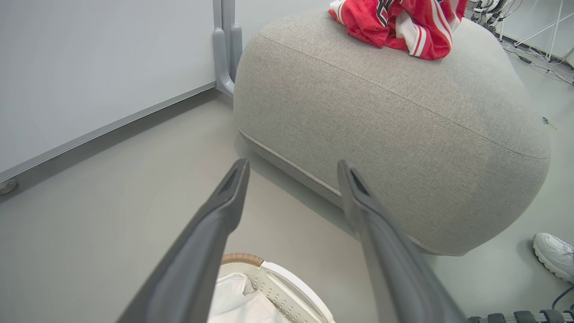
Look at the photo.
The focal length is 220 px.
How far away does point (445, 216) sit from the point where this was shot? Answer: 32.7 cm.
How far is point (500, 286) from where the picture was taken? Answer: 46.7 cm.
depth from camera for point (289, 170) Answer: 48.8 cm.
